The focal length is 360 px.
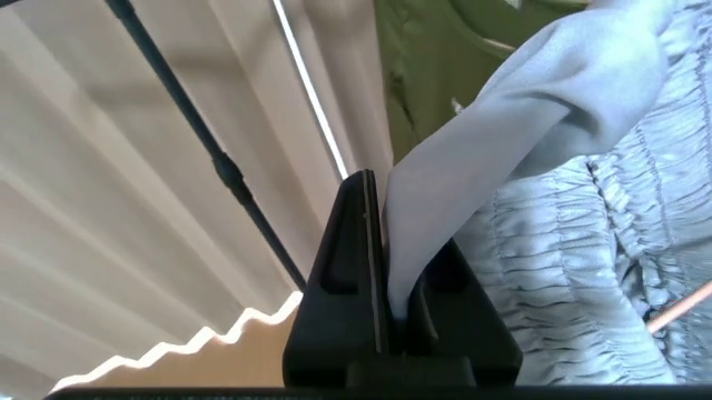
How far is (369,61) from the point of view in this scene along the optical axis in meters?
0.718

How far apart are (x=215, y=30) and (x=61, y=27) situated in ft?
0.755

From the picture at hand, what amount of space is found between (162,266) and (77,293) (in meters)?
0.277

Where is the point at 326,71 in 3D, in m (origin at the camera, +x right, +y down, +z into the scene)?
(-0.047, -0.236, 0.674)

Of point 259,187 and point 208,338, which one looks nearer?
point 259,187

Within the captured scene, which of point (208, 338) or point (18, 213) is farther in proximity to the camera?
point (208, 338)

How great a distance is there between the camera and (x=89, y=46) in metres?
0.607

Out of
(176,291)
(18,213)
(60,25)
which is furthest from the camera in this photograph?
(176,291)

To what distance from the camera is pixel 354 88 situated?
737 mm

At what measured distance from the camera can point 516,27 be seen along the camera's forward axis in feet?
1.340

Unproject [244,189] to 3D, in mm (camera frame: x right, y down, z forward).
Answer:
(-169, -15, 571)

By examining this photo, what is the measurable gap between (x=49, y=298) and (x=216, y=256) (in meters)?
0.515

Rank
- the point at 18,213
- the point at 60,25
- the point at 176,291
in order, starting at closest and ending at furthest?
the point at 60,25 → the point at 18,213 → the point at 176,291

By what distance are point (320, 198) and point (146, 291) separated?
621 mm

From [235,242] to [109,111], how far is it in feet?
1.485

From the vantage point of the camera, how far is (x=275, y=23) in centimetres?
62.2

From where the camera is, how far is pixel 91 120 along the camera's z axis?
0.686 meters

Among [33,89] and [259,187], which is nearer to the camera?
[33,89]

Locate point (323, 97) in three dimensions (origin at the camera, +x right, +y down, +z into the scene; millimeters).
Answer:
(-56, -200, 717)

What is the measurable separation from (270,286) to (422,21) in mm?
934

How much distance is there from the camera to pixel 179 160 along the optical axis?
0.794 m

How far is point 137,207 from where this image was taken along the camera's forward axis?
2.926 ft

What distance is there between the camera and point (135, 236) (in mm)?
936
